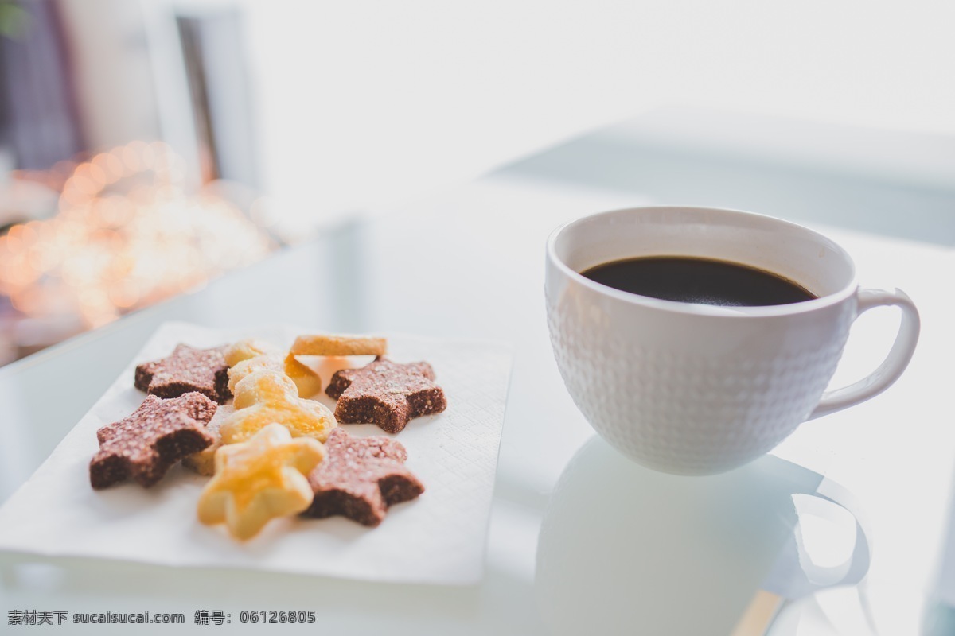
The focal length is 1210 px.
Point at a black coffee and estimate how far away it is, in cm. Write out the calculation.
Pixel: (699, 281)
Endpoints: (582, 272), (813, 296)
Apparent span = sqrt((813 - 582)^2 + (296 - 272)^2) = 232 px
True span ≈ 8.3 cm
Distance = focal length * true span / apparent span = 1210 * 8.3 / 232 = 43.3 cm
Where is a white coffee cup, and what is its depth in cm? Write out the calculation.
Pixel: (700, 347)
Endpoints: (548, 324), (912, 350)
Apparent span = sqrt((912 - 548)^2 + (350 - 324)^2) = 365 px
True span ≈ 11.7 cm
Distance = focal length * true span / apparent span = 1210 * 11.7 / 365 = 38.8 cm
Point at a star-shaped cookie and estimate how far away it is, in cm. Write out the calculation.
Pixel: (259, 481)
Endpoints: (204, 522), (315, 440)
Apparent span = sqrt((315 - 204)^2 + (522 - 440)^2) = 138 px
True span ≈ 4.4 cm
Distance = focal length * true span / apparent span = 1210 * 4.4 / 138 = 38.6 cm
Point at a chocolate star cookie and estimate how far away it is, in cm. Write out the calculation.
Pixel: (152, 440)
Endpoints: (90, 475), (215, 403)
Apparent span = sqrt((215 - 90)^2 + (475 - 403)^2) = 144 px
True span ≈ 4.8 cm
Distance = focal length * true span / apparent span = 1210 * 4.8 / 144 = 40.3 cm
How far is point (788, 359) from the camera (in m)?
0.374
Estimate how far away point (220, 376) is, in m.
0.459
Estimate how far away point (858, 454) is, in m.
0.450
